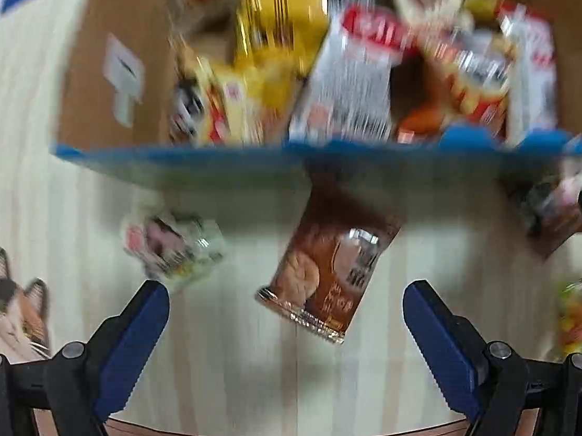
If the small pale packet located at <172, 246>'s image x-coordinate (increasing rightward) were mistakenly reported using the brown cookie pack's, would the value be too small or too large? too large
Would light from a torch held at the brown cookie pack have to travel right or left across the picture to reach the small pale packet located at <172, 246>? left
One statement says the cardboard box located at <109, 10> is right of the image centre; another says it is left. Which should be rejected, the second or the first? the first
